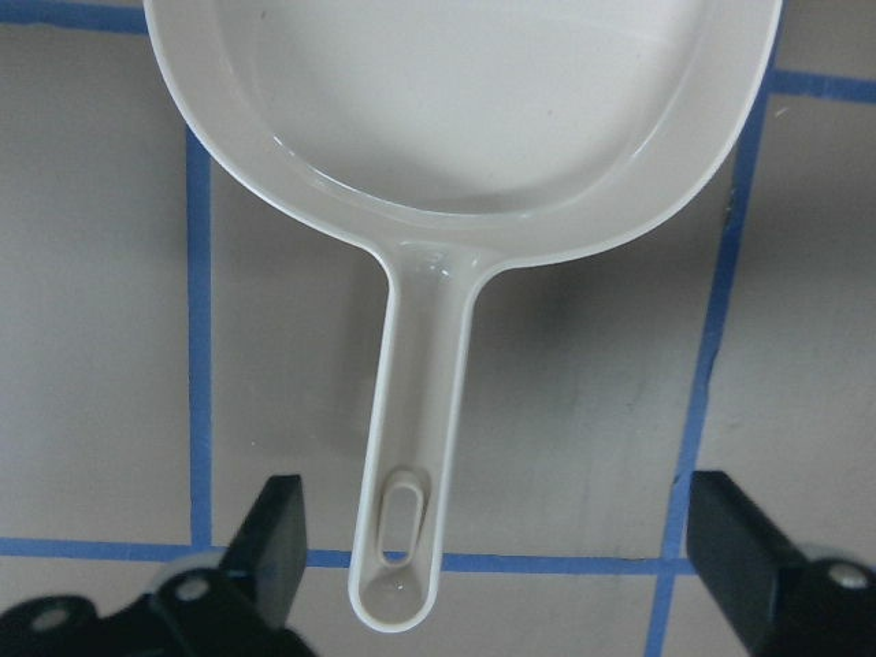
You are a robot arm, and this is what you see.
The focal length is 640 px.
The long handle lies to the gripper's left.
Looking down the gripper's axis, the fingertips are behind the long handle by 4.3 inches.
